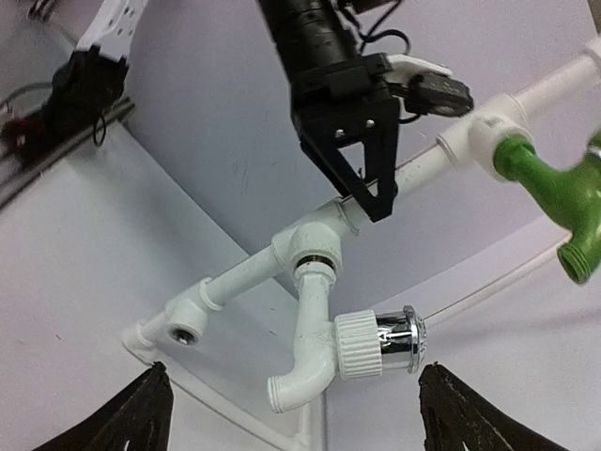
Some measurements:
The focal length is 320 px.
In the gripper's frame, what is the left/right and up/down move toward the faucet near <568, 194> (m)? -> 0.123 right, 0.051 up
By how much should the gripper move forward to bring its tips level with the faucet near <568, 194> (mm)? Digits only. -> 43
